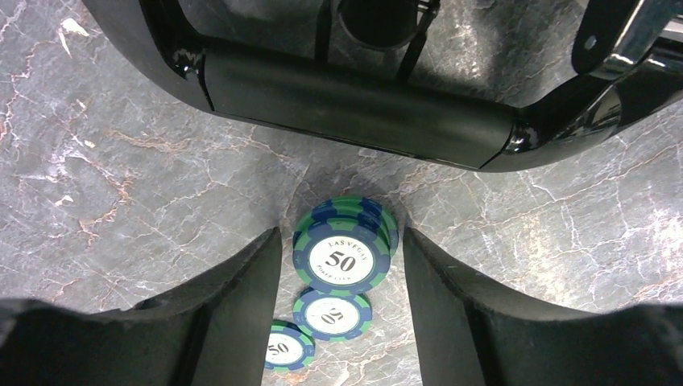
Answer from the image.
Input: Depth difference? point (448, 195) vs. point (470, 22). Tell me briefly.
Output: Point (448, 195) sits 32 mm further back.
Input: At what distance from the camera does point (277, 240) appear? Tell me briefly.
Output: Roughly 139 mm from the viewpoint.
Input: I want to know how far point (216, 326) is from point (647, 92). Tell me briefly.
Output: I'd say 108 mm.
